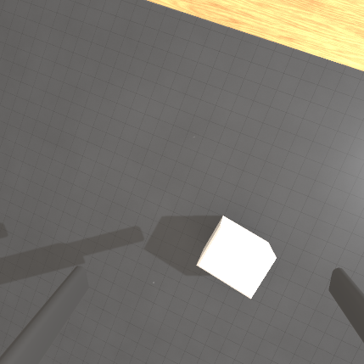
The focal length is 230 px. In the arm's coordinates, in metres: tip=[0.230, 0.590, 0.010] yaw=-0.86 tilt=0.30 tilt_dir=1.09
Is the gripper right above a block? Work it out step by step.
Block: pixel (237, 257)
Where the gripper would land: (217, 241)
Error right in the picture ≈ 0.013 m
Error up in the picture ≈ -0.010 m
Picture right, in the arm's axes = (cos(yaw), sin(yaw)) = (cos(-0.86), sin(-0.86)) = (0.652, -0.758)
Picture up, in the arm's axes = (-sin(yaw), cos(yaw)) = (0.758, 0.652)
Move = error right × picture right + error up × picture up = 0.013 × (0.652, -0.758) + (-0.010) × (0.758, 0.652) = (0.001, -0.016) m
Target = tip + move = (0.230, 0.590) + (0.001, -0.016) = (0.231, 0.574) m
Distance to move = √(0.001² + (-0.016)²) = 0.016 m
Lined up (within 0.02 m)? 0.016 < 0.02, so yes
